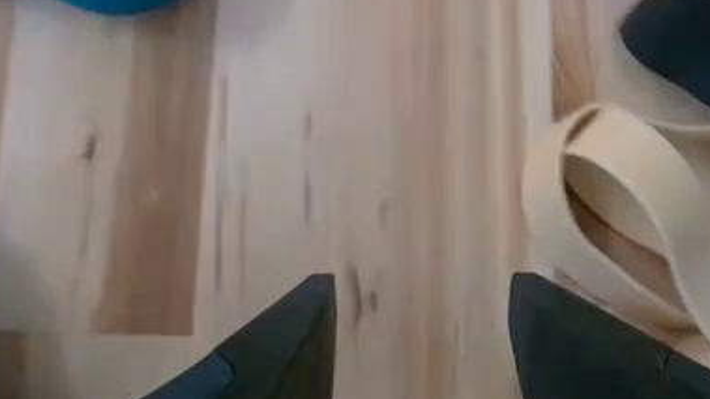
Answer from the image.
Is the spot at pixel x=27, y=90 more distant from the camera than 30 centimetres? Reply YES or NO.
NO
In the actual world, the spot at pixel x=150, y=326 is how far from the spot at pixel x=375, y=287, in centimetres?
Just about 5.1 centimetres.
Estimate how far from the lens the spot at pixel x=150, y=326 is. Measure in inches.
I'd estimate 5.3 inches.
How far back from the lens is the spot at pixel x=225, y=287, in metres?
I'd estimate 0.139 metres.
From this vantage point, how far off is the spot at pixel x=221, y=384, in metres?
It's roughly 0.066 metres from the lens.
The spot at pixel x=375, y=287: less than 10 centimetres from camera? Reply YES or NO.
NO
